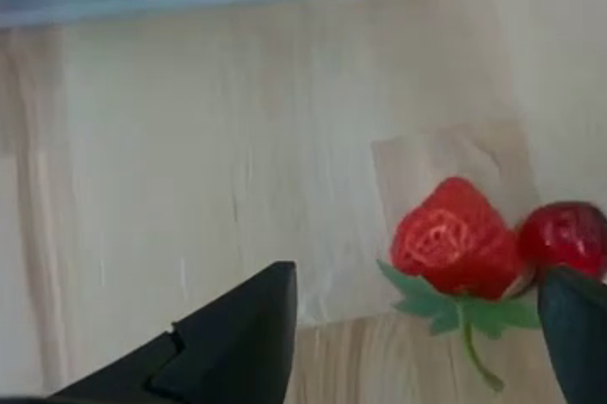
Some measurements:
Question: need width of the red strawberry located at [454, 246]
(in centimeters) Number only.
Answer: 2.9

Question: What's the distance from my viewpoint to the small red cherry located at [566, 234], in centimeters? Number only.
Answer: 13.6

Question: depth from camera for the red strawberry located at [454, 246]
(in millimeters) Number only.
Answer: 127

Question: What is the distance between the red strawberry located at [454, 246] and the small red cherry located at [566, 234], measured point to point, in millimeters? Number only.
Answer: 31

